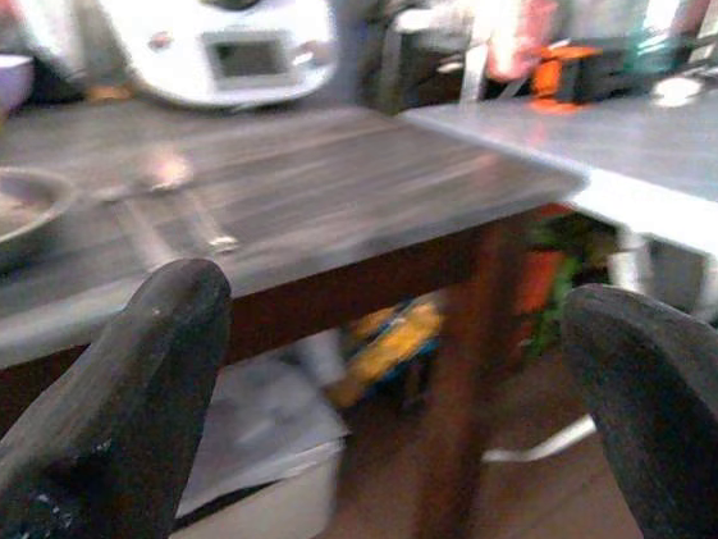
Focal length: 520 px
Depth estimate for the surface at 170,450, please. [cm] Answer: About 7.5 centimetres.
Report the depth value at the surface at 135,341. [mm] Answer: About 70 millimetres.
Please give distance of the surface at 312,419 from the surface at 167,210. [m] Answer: About 0.524 metres.
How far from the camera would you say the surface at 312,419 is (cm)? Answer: About 82.8 centimetres.
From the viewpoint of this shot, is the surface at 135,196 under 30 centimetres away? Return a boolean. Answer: False
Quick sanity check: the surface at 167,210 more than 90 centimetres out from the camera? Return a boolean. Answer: False
